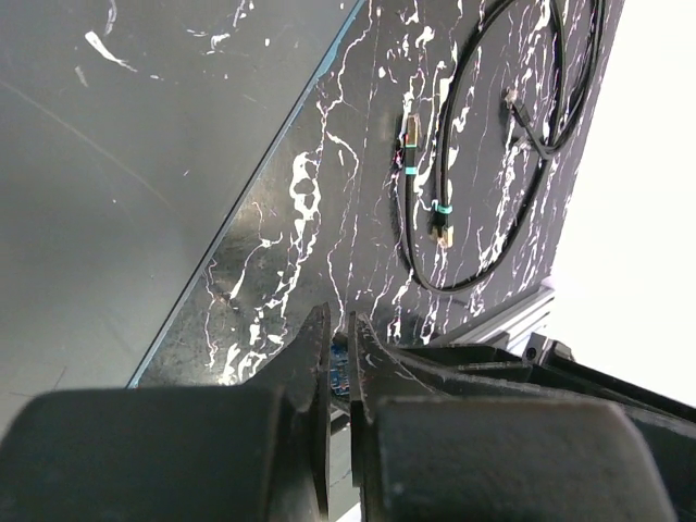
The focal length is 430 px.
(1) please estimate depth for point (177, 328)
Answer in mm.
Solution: about 233 millimeters
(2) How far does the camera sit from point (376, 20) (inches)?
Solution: about 10.6 inches
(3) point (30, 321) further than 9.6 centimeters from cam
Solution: yes
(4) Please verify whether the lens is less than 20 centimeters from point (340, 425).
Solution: no
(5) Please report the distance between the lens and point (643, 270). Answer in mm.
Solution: about 674 millimeters
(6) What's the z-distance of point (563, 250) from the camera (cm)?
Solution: about 74.6 centimeters
